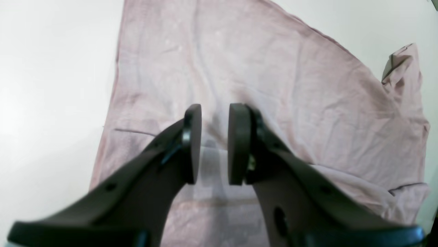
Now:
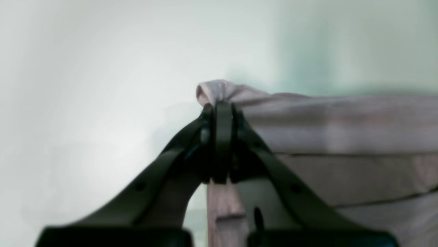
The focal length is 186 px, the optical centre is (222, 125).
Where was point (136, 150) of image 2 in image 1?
[30, 29]
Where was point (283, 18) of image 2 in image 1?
out of view
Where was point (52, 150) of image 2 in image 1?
out of view
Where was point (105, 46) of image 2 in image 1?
out of view
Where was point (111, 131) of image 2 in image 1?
out of view
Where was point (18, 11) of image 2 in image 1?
out of view
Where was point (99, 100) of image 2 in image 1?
out of view
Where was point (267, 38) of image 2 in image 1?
out of view
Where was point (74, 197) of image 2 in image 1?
out of view
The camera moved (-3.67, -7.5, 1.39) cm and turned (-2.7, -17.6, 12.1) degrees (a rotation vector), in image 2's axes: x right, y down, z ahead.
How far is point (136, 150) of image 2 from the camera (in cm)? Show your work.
Same point in image 1: (30, 29)
Lens distortion: too large to triangulate
Estimated depth ≈ 16.2 cm
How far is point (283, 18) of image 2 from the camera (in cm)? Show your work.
Same point in image 1: out of view, so can't triangulate
Estimated depth ≈ 17.6 cm
